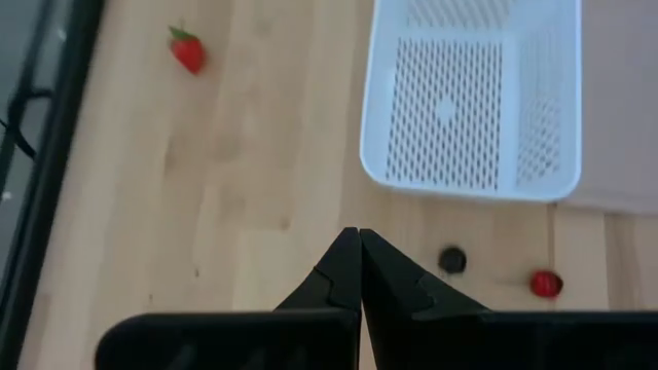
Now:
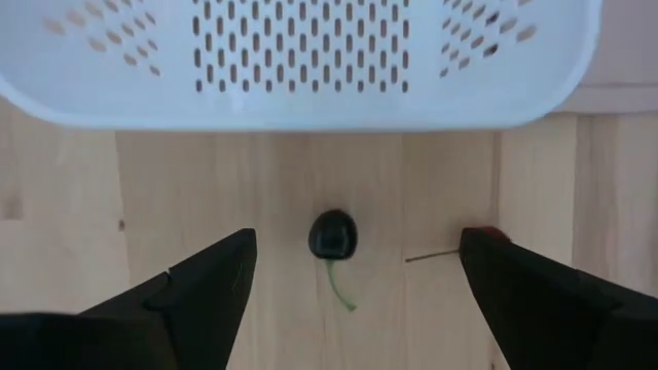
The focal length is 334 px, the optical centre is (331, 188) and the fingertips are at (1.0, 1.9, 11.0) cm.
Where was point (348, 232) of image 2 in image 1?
[462, 259]
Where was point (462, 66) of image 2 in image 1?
[528, 180]
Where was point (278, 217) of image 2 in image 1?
[421, 247]
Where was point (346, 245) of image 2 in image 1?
[461, 265]
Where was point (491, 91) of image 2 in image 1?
[541, 191]
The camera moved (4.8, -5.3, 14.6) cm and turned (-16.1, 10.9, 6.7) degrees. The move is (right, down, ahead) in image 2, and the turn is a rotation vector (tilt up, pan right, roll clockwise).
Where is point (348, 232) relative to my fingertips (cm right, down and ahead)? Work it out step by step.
Match in image 1: (462, 259)
Lens distortion: small
Corrected for the turn = (462, 259) rotated by (16.1, -10.9, -6.7) degrees = (393, 152)
Shift in y = 152 − 232 = -80 px
Pixels from centre = 152 − 188 = -36 px
Depth = (focal length × move down − pixels from centre × move ahead) ÷ shift = (334 × (-5.3) − (-36) × 14.6) ÷ (-80) = (-1770.2 − (-525.6)) ÷ (-80) = -1244.6 ÷ (-80) = 15.6 cm
Right of the camera = (x − centre x) × depth ÷ focal length = (348 − 331) × 15.6 ÷ 334 = 0.8 cm
Down from the camera = (y − centre y) × depth ÷ focal length = (232 − 188) × 15.6 ÷ 334 = 2.1 cm
Offset = (right, down, depth) − fingertips = (0.8, 2.1, 15.6) − (1.0, 1.9, 11.0) = (-0.2, 0.2, 4.6) cm
Between the fingers? no
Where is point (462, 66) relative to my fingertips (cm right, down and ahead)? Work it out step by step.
Match in image 1: (528, 180)
Lens distortion: small, but the shift is too small to rely on once the turn is undone
Depth by eye ≈ 13.7 cm
Right of the camera = (x − centre x) × depth ÷ focal length = (462 − 331) × 13.7 ÷ 334 = 5.4 cm
Down from the camera = (y − centre y) × depth ÷ focal length = (66 − 188) × 13.7 ÷ 334 = -5.0 cm
Offset = (right, down, depth) − fingertips = (5.4, -5.0, 13.7) − (1.0, 1.9, 11.0) = (4.4, -6.9, 2.7) cm
Between the fingers? no
